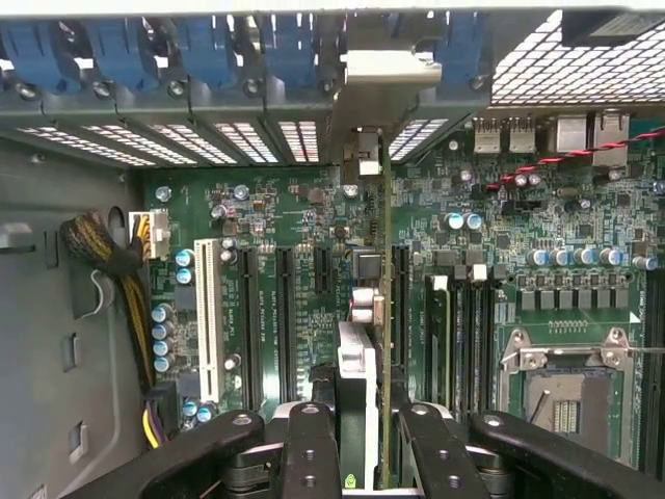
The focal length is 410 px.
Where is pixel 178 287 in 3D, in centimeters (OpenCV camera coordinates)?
(-8.2, 1.8, 21.8)

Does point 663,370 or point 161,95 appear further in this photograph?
point 663,370

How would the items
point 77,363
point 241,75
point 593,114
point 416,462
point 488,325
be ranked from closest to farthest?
point 416,462, point 241,75, point 77,363, point 593,114, point 488,325

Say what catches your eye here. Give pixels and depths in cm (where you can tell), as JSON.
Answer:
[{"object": "empty processor socket", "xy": [565, 391], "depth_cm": 22.8}, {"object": "green motherboard", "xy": [270, 218], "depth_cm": 22.1}, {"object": "gpu", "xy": [388, 311]}]

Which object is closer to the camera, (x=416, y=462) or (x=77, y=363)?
(x=416, y=462)

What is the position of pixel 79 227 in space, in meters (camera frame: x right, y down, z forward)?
(-0.096, -0.010, 0.154)

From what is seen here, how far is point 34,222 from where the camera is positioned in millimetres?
146

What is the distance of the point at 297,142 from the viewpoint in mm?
161

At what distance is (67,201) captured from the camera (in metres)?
0.165

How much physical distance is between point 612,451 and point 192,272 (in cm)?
25.7

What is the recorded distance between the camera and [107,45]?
95 millimetres

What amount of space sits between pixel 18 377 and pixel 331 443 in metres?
0.117

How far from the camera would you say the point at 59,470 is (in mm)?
158

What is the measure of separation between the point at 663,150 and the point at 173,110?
250 millimetres

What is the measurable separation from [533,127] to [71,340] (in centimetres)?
23.4

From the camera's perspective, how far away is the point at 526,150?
0.205 meters

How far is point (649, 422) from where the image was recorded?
0.229 meters

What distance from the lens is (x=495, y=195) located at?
0.726 ft
